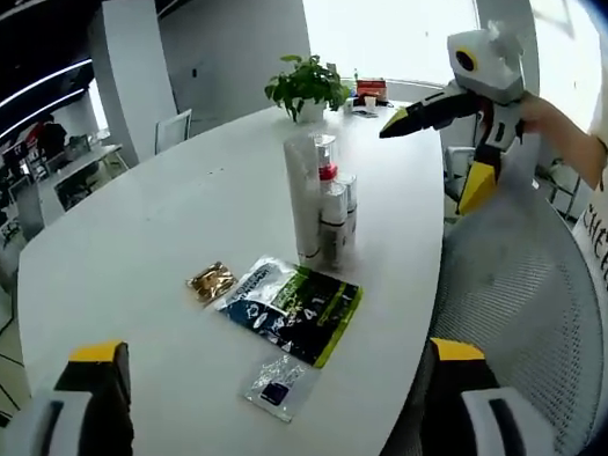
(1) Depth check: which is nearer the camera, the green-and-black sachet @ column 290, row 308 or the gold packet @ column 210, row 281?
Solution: The green-and-black sachet
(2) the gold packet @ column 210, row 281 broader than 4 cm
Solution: Yes
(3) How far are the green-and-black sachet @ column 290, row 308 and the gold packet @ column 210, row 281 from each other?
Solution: 12.9 cm
